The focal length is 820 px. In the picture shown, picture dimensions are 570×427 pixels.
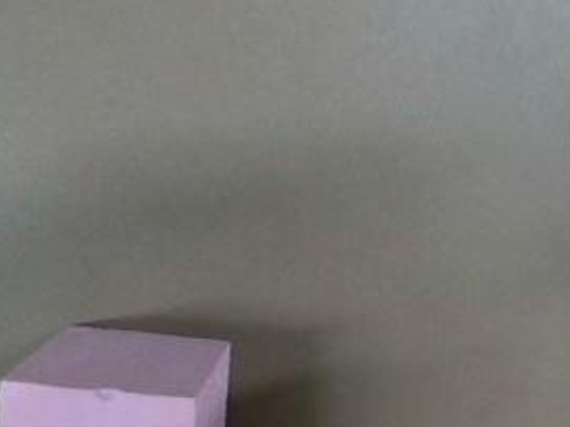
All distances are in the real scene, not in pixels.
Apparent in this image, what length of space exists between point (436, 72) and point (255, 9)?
70mm

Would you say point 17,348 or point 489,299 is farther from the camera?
point 17,348

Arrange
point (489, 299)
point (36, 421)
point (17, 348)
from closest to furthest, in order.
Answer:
1. point (36, 421)
2. point (489, 299)
3. point (17, 348)

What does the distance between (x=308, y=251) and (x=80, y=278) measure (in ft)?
0.28

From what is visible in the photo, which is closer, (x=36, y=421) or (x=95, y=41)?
(x=36, y=421)

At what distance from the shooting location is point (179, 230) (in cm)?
31.5

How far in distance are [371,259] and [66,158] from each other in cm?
11.9

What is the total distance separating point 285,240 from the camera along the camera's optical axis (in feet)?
1.02

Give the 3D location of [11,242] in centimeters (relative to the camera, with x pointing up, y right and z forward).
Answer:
(-1.1, -10.1, 32.3)

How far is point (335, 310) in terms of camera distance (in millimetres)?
314

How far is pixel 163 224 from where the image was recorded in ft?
1.03

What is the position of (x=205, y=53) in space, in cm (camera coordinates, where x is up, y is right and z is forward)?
(5.9, -2.8, 30.4)

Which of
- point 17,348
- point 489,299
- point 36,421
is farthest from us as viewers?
point 17,348

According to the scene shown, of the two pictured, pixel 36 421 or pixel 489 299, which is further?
pixel 489 299

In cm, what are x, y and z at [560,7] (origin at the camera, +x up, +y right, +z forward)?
(7.6, 10.1, 28.8)

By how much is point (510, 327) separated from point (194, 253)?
0.407 ft

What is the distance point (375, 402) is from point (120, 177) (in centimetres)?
13.0

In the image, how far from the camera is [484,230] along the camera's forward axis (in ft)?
0.99

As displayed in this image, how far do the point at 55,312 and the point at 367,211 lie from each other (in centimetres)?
12.5

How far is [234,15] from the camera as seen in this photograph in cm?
30.1

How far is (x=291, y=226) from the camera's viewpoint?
1.019ft

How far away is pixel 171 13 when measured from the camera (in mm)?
303

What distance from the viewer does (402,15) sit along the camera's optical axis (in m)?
0.29
